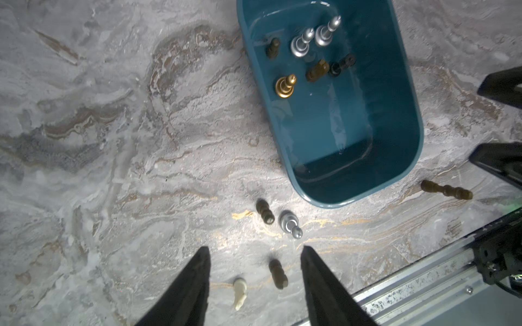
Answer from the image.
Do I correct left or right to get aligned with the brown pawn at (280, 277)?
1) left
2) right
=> 2
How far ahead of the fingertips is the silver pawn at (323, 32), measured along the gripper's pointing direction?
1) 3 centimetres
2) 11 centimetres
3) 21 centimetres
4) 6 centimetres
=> 3
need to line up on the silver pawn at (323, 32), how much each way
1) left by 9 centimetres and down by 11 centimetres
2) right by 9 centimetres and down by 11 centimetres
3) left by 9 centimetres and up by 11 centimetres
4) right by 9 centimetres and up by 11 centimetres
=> 4
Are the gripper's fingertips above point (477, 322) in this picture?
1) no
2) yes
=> 2
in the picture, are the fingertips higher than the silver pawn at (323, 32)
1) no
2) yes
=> 1
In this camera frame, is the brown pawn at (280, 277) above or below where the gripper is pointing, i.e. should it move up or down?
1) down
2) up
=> 1
